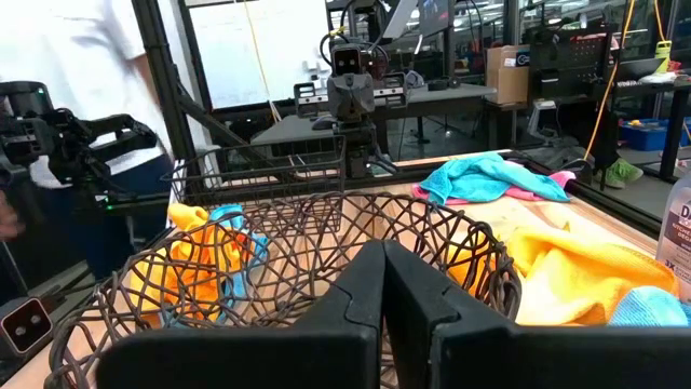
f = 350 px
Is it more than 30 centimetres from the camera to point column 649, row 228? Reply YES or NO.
YES
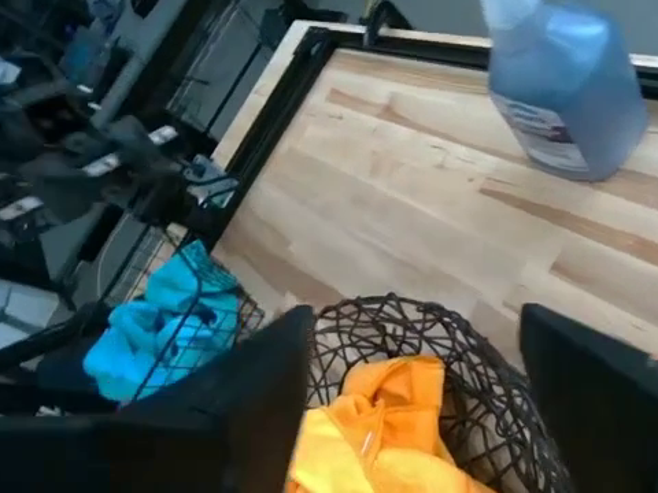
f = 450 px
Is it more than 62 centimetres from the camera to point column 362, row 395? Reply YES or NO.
NO
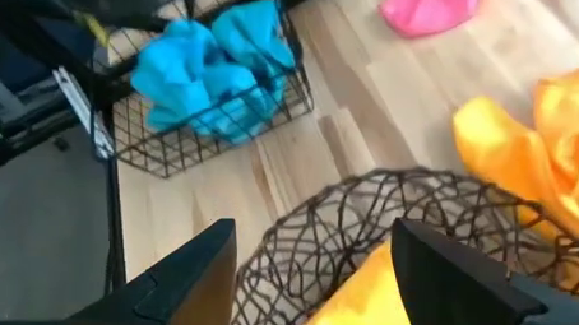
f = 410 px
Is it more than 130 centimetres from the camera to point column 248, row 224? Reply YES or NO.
NO
